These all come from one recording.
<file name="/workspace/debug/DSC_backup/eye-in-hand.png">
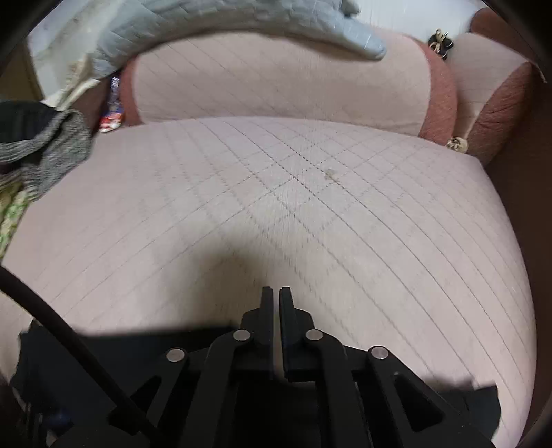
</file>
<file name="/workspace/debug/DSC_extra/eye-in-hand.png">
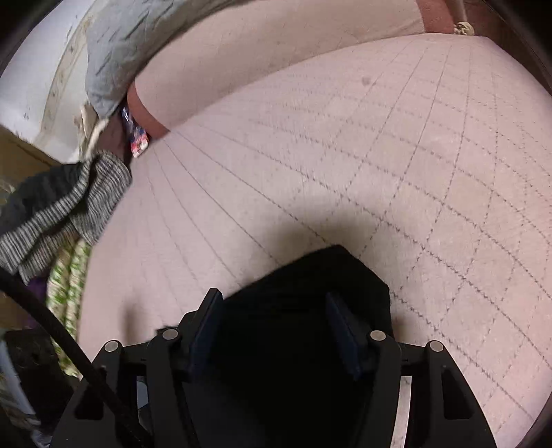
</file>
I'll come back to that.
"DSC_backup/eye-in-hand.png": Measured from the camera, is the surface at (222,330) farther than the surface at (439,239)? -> No
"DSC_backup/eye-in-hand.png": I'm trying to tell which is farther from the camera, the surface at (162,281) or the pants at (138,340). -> The surface at (162,281)
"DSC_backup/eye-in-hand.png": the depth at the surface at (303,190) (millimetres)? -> About 225 millimetres
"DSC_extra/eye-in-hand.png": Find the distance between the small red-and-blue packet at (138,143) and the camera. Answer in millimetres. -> About 465 millimetres
